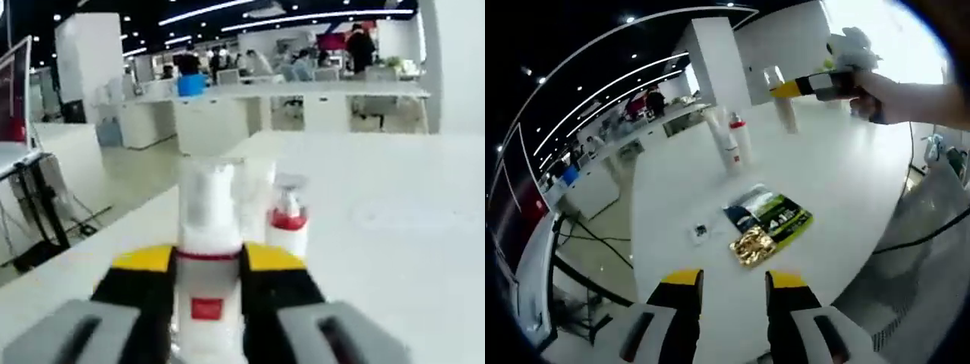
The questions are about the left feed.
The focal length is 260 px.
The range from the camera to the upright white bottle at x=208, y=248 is 9.9 cm.
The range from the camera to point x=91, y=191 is 180.1 cm.
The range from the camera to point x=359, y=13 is 428.8 cm.
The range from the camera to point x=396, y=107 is 253.9 cm.
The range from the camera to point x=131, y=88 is 356.7 cm.
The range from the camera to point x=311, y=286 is 8.0 cm.
